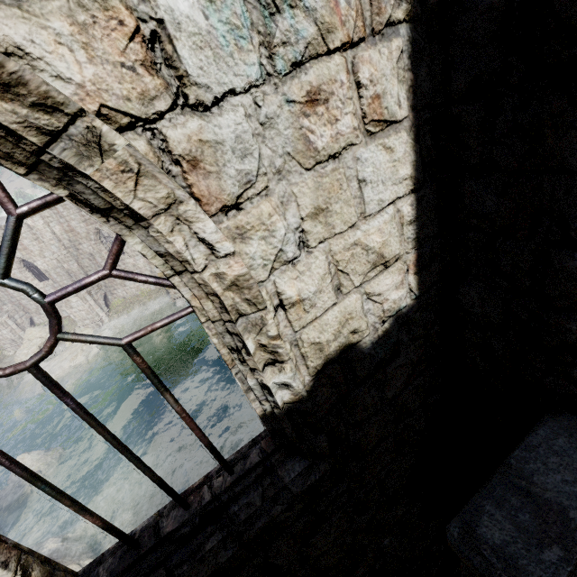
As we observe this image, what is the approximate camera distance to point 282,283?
5.26ft

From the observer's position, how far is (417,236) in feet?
6.68

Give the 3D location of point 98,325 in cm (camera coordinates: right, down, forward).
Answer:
(-1766, 348, 2684)

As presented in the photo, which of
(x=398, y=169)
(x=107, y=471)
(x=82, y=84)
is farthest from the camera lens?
(x=107, y=471)

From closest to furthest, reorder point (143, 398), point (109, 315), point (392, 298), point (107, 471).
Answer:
point (392, 298)
point (107, 471)
point (143, 398)
point (109, 315)

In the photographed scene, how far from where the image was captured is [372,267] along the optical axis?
1911 mm

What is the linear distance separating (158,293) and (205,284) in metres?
29.0

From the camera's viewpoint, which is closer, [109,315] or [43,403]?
[43,403]

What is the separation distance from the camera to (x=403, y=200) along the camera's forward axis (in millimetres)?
1858

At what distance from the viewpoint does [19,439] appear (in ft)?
65.1

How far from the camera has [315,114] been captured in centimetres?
139

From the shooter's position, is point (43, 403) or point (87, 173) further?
point (43, 403)

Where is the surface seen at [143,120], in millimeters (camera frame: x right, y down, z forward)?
(-540, -627, 1076)

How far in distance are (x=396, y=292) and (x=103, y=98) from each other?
76.3 inches

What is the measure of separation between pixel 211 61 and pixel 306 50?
451mm

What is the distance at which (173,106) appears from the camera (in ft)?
3.63

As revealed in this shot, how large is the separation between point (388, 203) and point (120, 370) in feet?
81.5

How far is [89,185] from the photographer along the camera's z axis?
108 cm

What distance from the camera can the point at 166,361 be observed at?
20609 mm

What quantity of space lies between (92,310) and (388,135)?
3081 cm

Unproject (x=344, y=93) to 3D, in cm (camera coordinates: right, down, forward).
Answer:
(28, -97, 143)

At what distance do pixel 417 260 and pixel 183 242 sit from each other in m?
1.65

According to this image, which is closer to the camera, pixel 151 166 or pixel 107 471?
pixel 151 166
